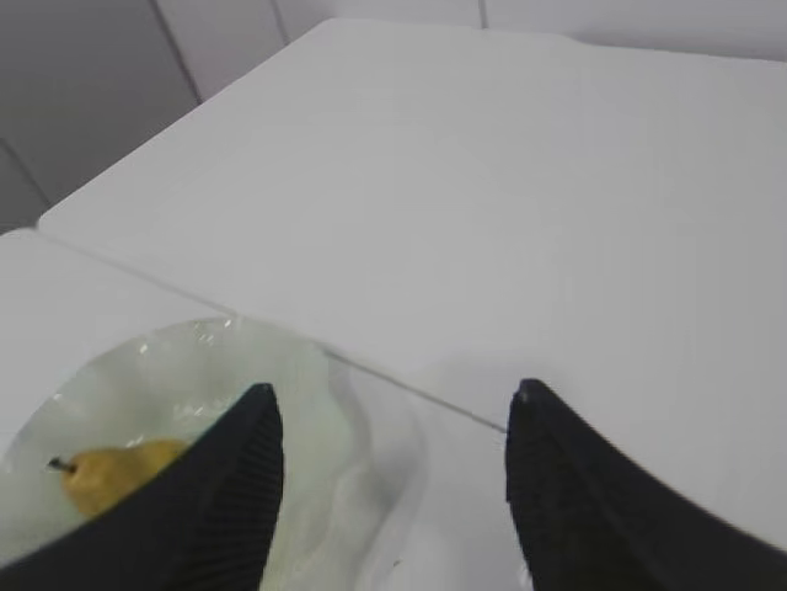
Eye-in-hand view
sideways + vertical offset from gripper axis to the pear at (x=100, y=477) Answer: Move the gripper 6.2 in left and 6.6 in down.
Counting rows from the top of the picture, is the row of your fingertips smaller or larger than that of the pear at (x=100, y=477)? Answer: The row number is smaller for the fingertips.
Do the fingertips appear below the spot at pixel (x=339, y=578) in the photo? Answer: No.
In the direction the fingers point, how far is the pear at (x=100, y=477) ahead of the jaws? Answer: Looks like 6.4 in.
